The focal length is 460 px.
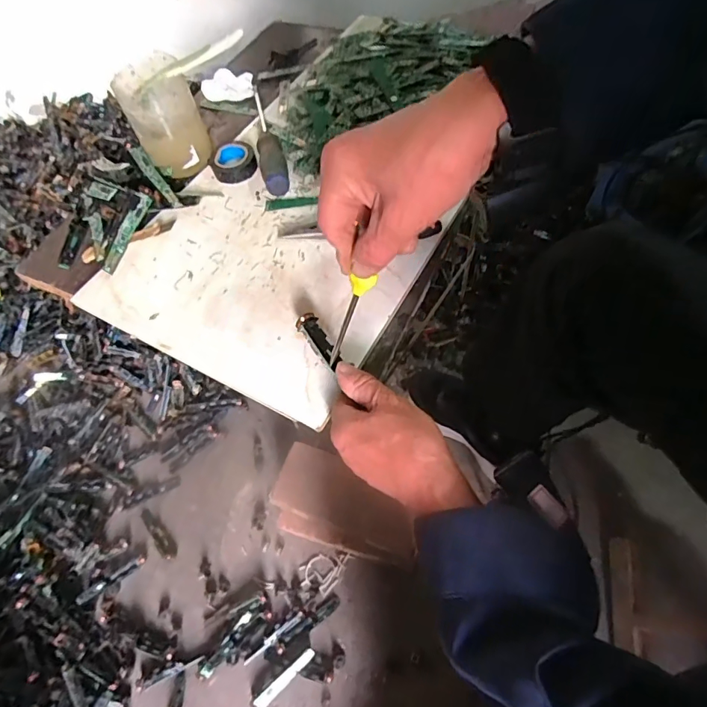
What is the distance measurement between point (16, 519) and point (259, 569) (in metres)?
0.41

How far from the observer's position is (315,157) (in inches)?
20.48

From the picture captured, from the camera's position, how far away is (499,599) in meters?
0.24

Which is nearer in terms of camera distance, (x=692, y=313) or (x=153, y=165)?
(x=692, y=313)

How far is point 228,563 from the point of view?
73.5 cm

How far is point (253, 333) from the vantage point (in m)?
0.42

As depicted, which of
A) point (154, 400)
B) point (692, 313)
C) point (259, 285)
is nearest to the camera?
point (692, 313)

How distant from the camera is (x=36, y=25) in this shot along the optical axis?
1.06 metres

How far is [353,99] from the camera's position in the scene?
1.726 feet

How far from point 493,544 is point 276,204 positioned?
1.302 ft

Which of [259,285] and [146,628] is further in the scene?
[146,628]

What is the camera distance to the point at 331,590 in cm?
70.6

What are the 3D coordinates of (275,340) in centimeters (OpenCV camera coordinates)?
(-6.9, -1.2, 41.3)

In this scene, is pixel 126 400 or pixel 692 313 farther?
pixel 126 400

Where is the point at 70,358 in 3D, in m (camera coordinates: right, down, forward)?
(-0.545, 0.009, 0.895)

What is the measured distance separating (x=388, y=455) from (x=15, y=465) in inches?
31.14

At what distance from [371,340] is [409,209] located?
17.2cm

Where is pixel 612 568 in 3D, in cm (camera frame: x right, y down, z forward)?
(36.6, 30.4, 65.7)

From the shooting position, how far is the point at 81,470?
2.650 ft

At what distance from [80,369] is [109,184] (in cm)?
49.6

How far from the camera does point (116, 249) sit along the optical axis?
0.47 m

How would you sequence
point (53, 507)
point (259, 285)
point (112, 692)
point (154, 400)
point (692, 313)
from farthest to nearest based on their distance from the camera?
point (154, 400)
point (53, 507)
point (112, 692)
point (259, 285)
point (692, 313)

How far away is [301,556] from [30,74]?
1.29 meters
